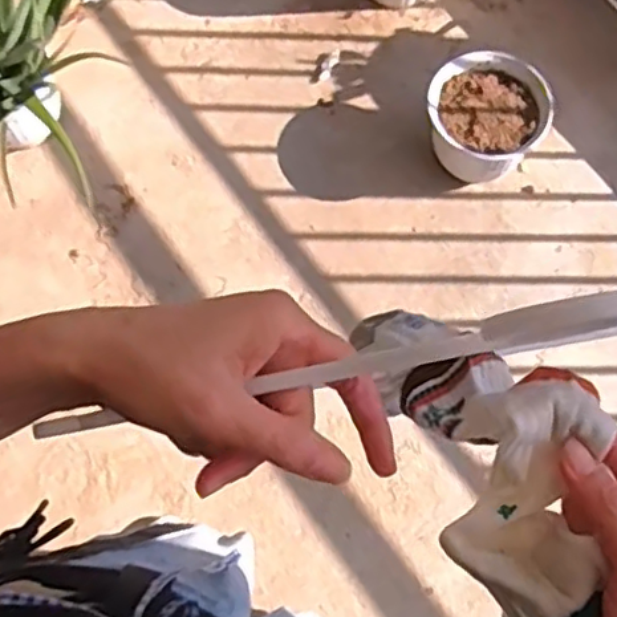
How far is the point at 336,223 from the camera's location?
163.4 cm

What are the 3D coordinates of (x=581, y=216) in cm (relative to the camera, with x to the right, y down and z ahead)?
(57.1, -18.9, 158.6)

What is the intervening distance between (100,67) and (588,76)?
1.094m

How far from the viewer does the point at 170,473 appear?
4.798 feet

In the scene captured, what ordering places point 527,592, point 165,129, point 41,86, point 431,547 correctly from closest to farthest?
point 527,592, point 431,547, point 41,86, point 165,129

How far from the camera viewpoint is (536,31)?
1.759 meters

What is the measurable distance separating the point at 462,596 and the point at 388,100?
105.4 centimetres

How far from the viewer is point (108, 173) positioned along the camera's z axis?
1750 millimetres

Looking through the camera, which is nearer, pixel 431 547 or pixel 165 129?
pixel 431 547

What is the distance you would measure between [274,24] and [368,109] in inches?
12.31

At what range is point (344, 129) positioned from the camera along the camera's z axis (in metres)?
1.734

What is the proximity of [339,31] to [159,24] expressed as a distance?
0.416 metres

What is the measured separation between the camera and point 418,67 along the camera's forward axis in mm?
1755

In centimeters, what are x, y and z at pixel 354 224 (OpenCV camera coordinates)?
(10.1, -17.3, 162.5)

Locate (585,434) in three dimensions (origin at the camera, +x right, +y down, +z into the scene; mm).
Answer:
(116, 53, 314)

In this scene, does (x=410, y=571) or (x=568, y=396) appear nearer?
(x=568, y=396)

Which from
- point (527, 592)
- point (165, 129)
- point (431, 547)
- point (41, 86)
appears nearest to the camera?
point (527, 592)

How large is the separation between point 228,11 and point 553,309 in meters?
1.023

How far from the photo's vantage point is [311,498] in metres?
1.443

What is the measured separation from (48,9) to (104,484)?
35.63 inches

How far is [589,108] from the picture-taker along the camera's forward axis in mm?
1665

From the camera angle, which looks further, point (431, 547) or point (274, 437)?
point (431, 547)

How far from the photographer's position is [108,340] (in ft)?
1.070
